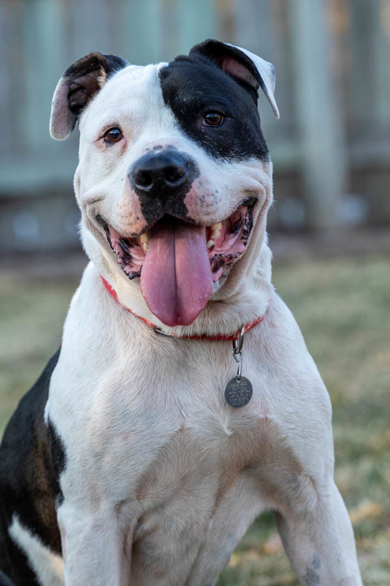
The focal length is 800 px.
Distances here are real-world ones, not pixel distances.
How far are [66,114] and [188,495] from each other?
4.89ft

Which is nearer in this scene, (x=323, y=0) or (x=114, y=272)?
(x=114, y=272)

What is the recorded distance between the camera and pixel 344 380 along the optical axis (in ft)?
18.5

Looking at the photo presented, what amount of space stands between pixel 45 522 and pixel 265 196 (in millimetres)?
1394

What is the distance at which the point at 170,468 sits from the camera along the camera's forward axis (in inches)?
101

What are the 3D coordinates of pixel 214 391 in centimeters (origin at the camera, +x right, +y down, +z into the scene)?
(6, 32, 262)

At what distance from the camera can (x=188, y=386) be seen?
2.62m

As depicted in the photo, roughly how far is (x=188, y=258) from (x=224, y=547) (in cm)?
106

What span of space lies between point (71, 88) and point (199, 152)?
73cm

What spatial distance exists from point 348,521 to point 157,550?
26.2 inches

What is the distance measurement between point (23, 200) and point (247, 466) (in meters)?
7.70

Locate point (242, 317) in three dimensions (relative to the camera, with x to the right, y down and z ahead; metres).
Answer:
(0.16, 0.09, 2.76)

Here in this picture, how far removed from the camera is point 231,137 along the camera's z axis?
2.66 m

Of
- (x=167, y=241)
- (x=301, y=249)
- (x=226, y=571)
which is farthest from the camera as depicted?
(x=301, y=249)

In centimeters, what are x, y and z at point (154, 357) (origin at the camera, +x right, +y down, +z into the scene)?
(-13, 21, 264)

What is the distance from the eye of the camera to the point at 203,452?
258 cm

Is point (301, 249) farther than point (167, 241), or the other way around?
point (301, 249)

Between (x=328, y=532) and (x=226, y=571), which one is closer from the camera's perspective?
(x=328, y=532)

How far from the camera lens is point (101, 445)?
2.53 meters

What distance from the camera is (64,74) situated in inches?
116

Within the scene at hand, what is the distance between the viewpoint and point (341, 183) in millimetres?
9383

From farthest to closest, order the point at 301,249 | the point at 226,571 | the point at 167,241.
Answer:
the point at 301,249, the point at 226,571, the point at 167,241

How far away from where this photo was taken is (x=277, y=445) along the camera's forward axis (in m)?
2.65
